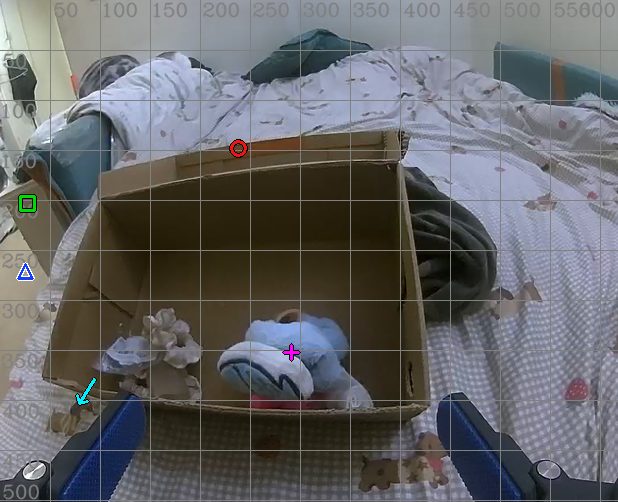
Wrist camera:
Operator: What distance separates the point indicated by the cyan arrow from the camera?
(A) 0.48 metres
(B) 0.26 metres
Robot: B
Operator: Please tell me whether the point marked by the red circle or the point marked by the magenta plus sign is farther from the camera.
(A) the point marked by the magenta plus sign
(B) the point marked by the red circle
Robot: B
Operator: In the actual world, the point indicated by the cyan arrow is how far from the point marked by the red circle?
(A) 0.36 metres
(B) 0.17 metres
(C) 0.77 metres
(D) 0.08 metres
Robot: A
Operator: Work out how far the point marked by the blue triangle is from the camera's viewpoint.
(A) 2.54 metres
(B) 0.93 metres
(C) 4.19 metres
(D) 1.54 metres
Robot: D
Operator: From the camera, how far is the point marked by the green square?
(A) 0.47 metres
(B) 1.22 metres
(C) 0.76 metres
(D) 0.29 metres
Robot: C
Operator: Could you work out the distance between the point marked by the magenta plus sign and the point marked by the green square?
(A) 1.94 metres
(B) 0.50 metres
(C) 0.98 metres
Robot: C
